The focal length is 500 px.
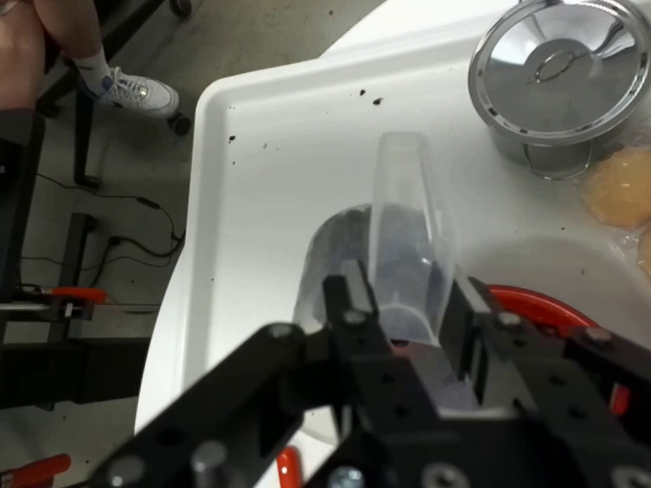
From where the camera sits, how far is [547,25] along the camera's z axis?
298 mm

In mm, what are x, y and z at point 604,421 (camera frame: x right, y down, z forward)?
(49, 31, 90)

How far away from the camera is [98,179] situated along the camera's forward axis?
154.9 centimetres

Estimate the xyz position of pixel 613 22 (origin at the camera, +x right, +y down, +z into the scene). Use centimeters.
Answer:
(16.2, -12.5, 28.9)

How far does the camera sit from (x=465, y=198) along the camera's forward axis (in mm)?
371

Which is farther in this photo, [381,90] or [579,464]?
[381,90]

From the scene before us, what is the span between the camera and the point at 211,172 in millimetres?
467

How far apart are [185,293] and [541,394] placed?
39.4cm

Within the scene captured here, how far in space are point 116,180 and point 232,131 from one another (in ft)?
3.870

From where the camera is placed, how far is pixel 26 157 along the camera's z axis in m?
0.473

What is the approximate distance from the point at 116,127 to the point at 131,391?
112.8cm

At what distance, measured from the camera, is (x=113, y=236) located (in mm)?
1486

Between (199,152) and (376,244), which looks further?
(199,152)

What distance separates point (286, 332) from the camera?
11.9 cm

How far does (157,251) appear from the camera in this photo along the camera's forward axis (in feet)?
4.607

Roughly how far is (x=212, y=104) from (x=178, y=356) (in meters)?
0.236

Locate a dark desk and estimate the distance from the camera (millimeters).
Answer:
(4, 224), 465 millimeters

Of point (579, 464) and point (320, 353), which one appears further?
point (320, 353)
